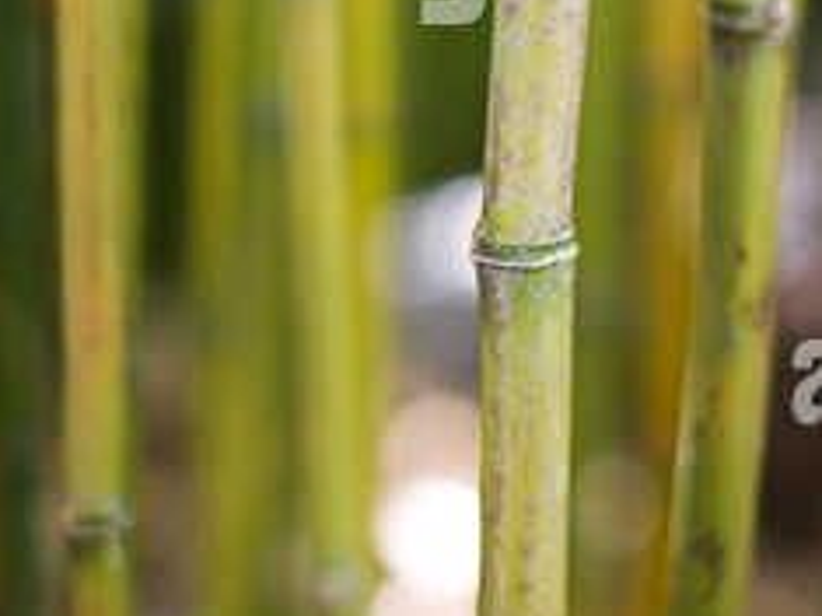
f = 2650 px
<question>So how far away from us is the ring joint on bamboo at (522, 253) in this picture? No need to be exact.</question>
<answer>Around 0.93 metres.</answer>
